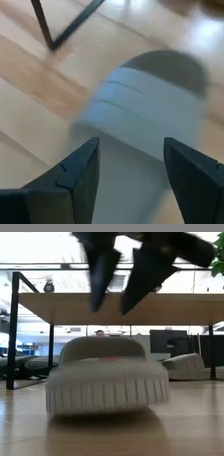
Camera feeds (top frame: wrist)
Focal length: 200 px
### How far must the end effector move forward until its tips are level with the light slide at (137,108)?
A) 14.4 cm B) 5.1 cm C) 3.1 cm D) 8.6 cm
D) 8.6 cm

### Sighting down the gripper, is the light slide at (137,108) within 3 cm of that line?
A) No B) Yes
B) Yes

